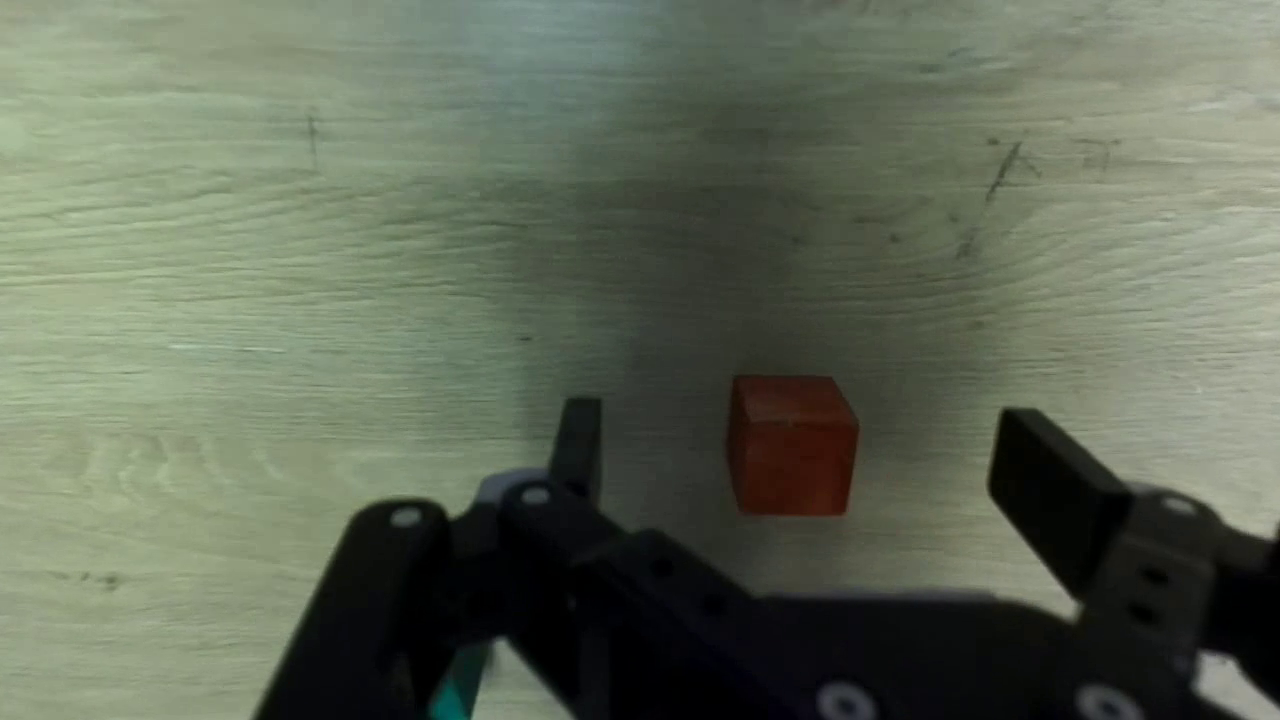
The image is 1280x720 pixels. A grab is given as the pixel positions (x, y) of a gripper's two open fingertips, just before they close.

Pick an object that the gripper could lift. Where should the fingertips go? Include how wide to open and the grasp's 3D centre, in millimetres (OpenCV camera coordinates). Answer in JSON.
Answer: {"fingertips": [[683, 452], [874, 431]], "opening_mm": 74, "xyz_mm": [52, 31, 285]}

